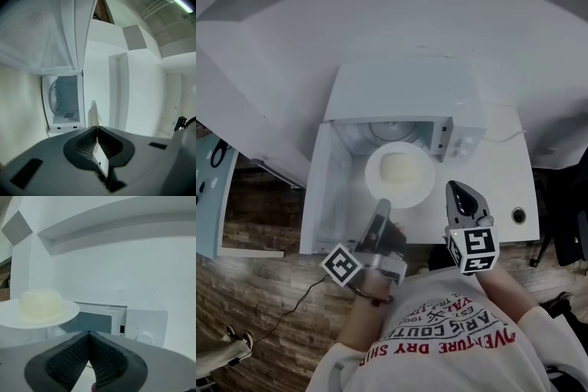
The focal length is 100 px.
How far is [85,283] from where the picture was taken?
625mm

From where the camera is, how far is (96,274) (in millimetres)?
592

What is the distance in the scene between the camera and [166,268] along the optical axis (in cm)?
43.9

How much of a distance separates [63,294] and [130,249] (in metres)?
0.53

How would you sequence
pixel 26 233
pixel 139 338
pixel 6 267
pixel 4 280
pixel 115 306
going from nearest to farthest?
pixel 139 338 → pixel 115 306 → pixel 26 233 → pixel 4 280 → pixel 6 267

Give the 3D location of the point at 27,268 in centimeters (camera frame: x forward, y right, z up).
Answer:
(60.3, -49.4, 16.8)

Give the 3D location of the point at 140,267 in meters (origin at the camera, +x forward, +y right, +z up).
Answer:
(0.490, 0.219, 0.130)

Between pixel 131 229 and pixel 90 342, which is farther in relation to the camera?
pixel 131 229

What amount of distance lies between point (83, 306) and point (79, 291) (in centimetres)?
34.8

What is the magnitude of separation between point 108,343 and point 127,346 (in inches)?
0.63

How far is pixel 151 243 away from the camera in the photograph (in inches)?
17.86

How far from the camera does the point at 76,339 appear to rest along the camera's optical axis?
0.09 meters

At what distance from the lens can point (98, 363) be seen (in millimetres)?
94

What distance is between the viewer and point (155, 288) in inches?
18.45

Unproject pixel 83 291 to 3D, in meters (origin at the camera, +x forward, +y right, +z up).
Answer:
(0.634, -0.089, 0.016)

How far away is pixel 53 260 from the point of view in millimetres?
739

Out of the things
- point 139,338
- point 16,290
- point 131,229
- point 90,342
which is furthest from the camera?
point 16,290

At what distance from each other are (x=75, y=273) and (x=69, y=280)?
68 mm

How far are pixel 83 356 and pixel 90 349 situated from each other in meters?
0.01

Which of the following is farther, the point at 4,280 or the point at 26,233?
the point at 4,280

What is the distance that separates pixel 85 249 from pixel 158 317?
574 millimetres

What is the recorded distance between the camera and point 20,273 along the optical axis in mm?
656

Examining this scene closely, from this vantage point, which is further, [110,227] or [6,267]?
[6,267]
